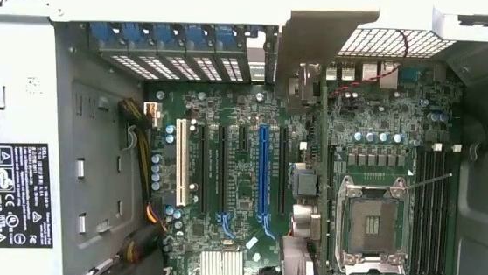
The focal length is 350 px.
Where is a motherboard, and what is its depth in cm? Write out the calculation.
Position in the image: (236, 158)
Edge pixels: (154, 198), (456, 189)
Span in pixels = sqrt((456 - 154)^2 + (198 - 189)^2) = 302 px
Real span ≈ 31.3 cm
Distance from the camera = focal length * real span / span in pixels = 350 * 31.3 / 302 = 36.3 cm
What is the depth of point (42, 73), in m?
0.202
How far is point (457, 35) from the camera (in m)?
0.219
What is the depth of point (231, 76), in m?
0.318
